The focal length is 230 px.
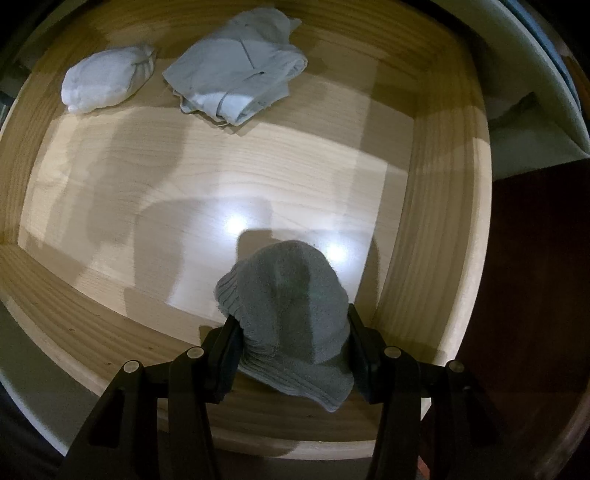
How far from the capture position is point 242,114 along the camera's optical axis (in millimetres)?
126

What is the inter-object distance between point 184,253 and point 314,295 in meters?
0.093

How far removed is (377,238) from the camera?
14.8cm

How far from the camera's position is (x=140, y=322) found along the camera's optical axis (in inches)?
5.23

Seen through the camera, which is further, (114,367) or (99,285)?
(99,285)

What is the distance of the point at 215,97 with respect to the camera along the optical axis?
0.114 meters

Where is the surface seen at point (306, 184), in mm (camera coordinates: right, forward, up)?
(8, 143, 43)

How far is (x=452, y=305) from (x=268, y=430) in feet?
0.325

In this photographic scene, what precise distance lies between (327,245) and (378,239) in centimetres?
3.7

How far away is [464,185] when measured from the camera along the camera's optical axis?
0.283 feet

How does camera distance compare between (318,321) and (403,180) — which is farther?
(403,180)

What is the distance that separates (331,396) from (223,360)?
0.050 m

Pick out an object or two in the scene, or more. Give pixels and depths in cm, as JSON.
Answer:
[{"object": "wooden drawer", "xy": [435, 221], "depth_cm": 10.7}]

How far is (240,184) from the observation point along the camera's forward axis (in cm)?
13.9

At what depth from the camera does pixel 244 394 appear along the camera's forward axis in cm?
10.1

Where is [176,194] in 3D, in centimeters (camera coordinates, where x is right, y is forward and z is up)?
(-7.8, 13.5, 3.7)

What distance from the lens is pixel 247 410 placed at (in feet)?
0.293

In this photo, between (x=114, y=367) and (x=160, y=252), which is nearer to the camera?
(x=114, y=367)
